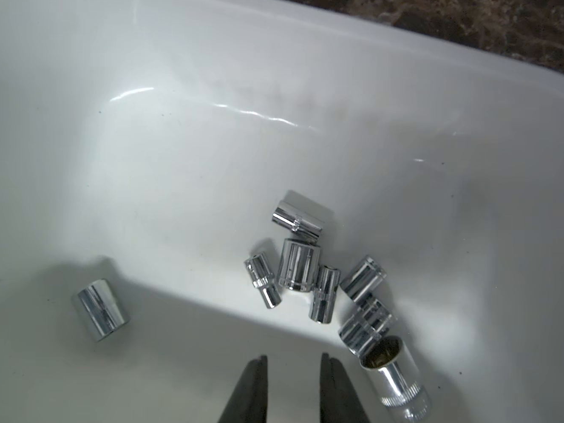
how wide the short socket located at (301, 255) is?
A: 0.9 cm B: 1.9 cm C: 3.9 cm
B
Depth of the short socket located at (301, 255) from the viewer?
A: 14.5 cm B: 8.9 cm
A
